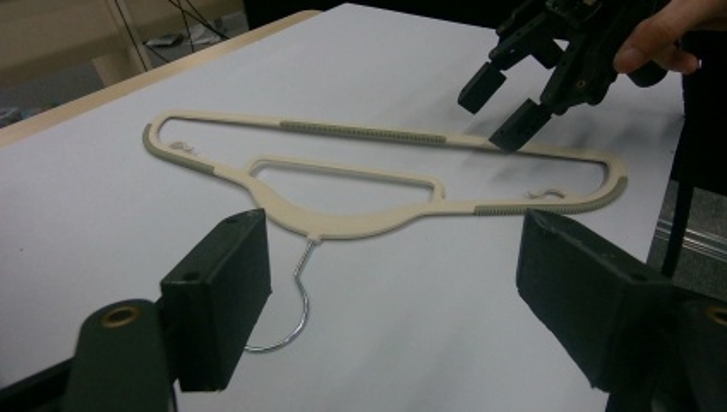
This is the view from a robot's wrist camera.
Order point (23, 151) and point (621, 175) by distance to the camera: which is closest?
point (621, 175)
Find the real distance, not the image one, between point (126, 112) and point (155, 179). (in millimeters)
139
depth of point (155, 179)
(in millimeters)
297
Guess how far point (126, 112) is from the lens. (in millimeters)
383
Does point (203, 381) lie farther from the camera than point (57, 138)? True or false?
false
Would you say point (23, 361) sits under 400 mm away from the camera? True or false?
true
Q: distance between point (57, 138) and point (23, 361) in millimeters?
246
